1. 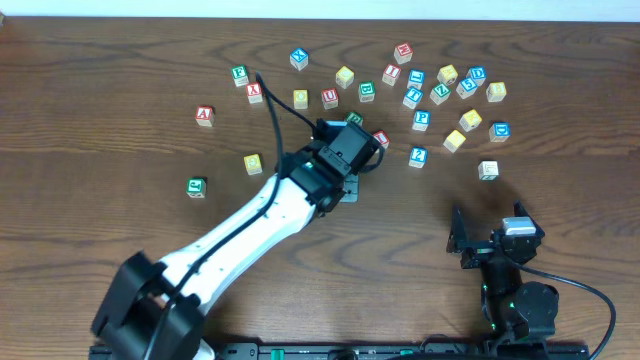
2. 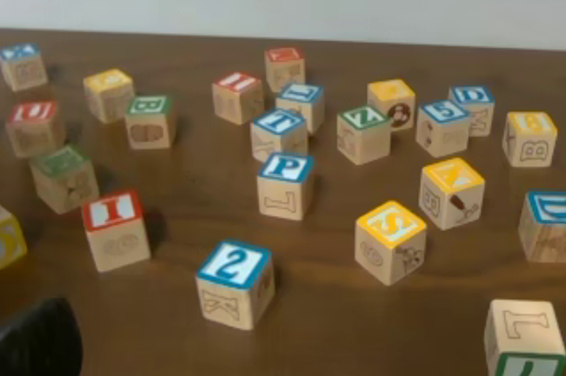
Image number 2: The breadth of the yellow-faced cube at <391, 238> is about 4.6 centimeters.
